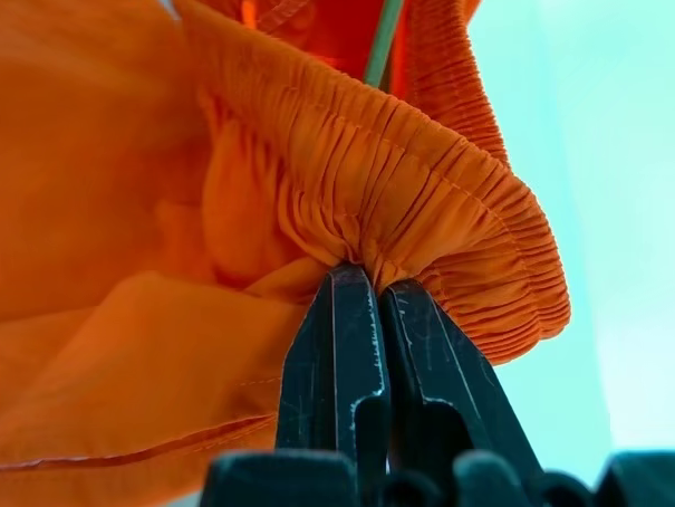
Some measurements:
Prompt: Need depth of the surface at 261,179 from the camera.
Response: Approximately 109 mm

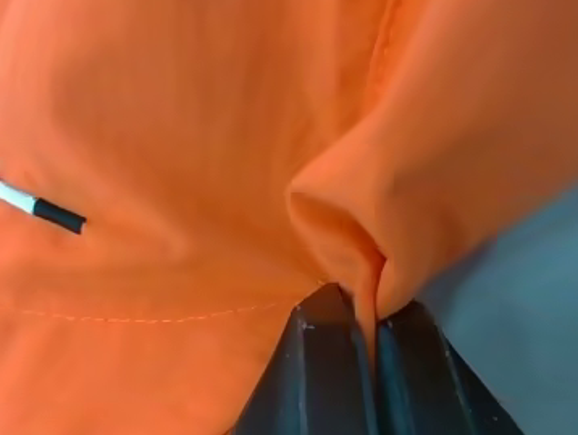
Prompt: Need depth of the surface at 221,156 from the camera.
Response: Approximately 98 mm

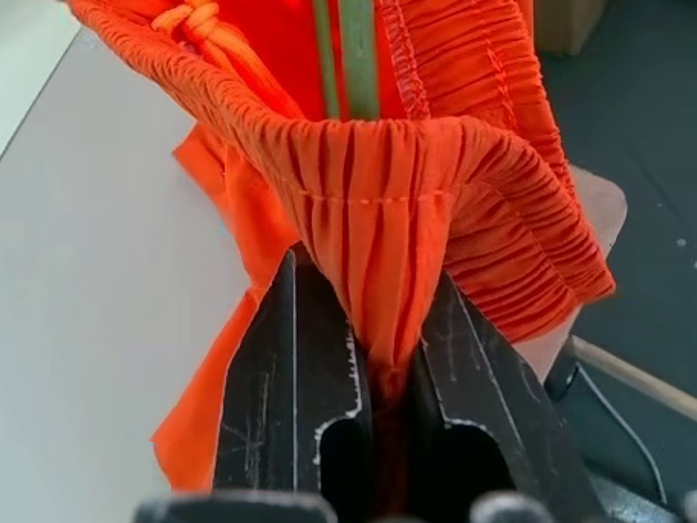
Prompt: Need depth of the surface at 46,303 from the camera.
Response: Approximately 392 mm

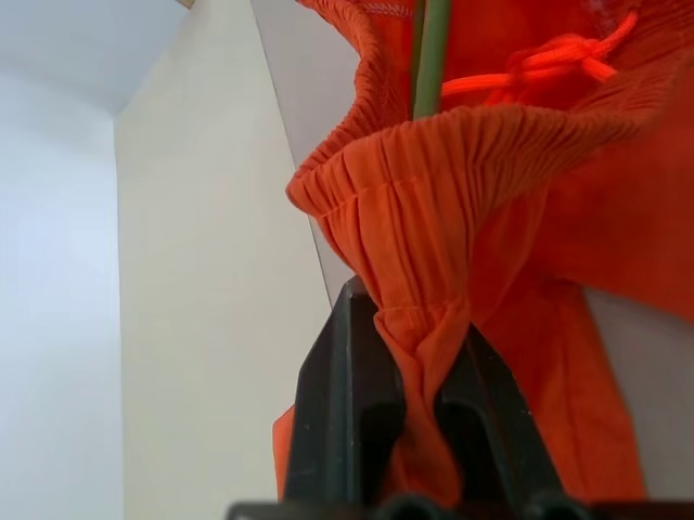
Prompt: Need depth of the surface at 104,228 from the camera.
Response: Approximately 671 mm

